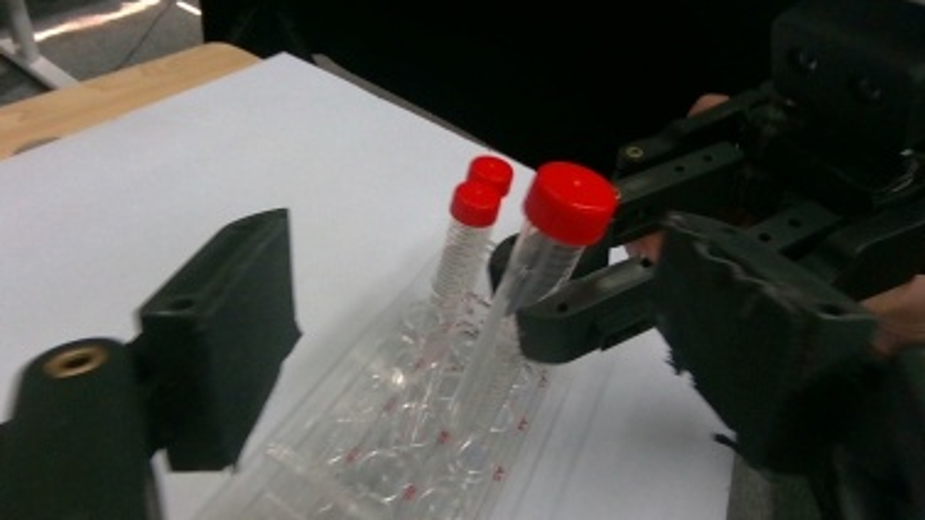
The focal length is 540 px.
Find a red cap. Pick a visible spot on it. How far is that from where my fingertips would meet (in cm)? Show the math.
Where the fingertips would meet: pixel (470, 262), depth ≈ 11.4 cm
Red cap: pixel (570, 199), depth ≈ 12.4 cm
Forward = object depth − fingertip depth = 12.4 − 11.4 = 1.0 cm
Right of the fingertips ≈ 2.4 cm
Down from the fingertips ≈ -1.4 cm
Straight-line distance = √(forward² + right² + down²) = √(1.0² + 2.4² + (-1.4)²) = 3.0 cm
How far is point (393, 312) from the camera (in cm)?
33.5
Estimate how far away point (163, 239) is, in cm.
34.4
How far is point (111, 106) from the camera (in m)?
0.475
